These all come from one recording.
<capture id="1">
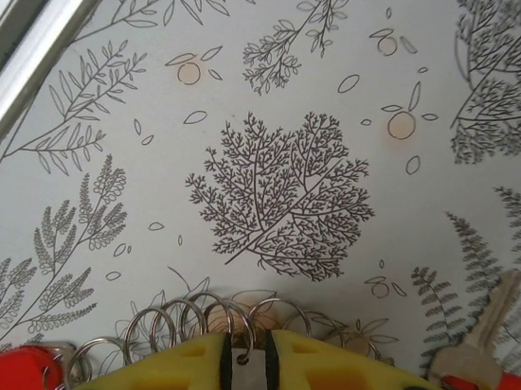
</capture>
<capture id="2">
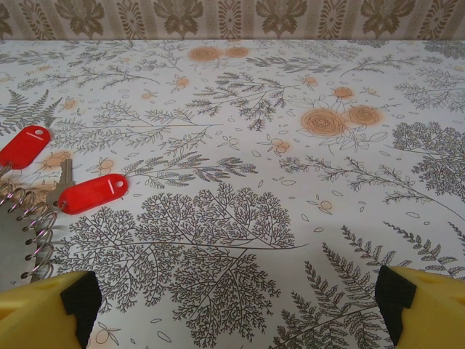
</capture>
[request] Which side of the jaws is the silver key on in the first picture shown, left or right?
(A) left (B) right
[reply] B
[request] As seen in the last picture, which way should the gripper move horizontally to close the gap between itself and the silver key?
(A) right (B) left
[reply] B
